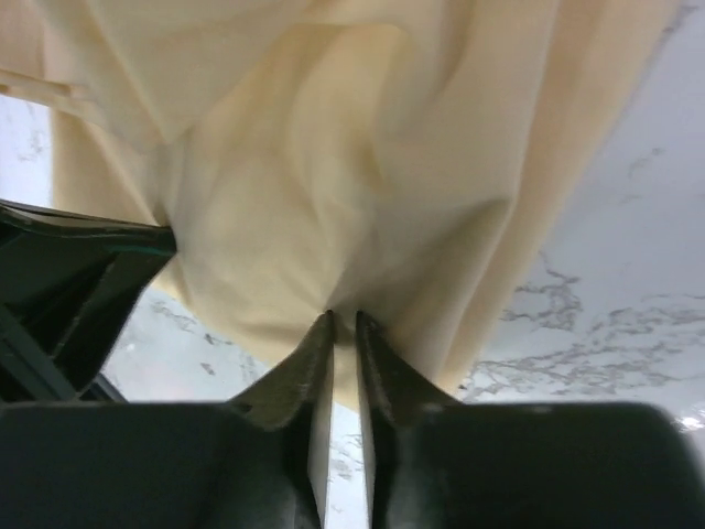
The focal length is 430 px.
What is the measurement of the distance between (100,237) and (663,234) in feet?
0.56

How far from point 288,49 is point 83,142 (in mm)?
112

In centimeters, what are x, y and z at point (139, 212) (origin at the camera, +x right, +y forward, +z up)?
(-9.5, 19.3, 2.4)

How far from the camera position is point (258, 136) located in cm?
14.1

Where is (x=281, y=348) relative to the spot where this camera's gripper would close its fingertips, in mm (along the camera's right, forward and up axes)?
(-26, 25, -13)

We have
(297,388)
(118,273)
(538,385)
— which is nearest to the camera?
(297,388)

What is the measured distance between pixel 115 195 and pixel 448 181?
15.4 centimetres

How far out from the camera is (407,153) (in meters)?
0.11

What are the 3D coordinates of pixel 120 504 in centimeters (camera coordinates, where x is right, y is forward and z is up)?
(-1.6, 3.0, -1.7)

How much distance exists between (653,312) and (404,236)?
66 millimetres

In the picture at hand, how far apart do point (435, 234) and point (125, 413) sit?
9.8 cm

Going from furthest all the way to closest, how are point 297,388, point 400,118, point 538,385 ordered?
1. point 538,385
2. point 400,118
3. point 297,388

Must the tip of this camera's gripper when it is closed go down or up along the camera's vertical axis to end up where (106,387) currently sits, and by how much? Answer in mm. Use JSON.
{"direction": "down", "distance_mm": 84}

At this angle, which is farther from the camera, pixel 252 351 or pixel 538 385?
pixel 252 351

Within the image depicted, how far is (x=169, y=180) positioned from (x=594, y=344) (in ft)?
0.53

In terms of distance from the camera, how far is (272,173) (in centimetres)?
14.3

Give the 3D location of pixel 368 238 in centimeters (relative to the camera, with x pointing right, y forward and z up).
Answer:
(0.5, 12.9, 0.8)

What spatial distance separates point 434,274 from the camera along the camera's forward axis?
126 mm

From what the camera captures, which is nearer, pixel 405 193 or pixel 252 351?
pixel 405 193

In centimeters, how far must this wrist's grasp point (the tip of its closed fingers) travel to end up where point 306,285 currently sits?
1.9

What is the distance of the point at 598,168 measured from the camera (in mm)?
99

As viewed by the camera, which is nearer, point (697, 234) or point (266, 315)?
point (697, 234)

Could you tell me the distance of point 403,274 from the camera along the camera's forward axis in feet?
0.43

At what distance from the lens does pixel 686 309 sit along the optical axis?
0.332 feet

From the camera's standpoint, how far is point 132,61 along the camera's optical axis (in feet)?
0.42

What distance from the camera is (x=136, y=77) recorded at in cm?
13.4

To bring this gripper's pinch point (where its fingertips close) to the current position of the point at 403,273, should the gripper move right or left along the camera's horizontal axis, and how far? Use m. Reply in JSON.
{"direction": "right", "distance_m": 0.018}
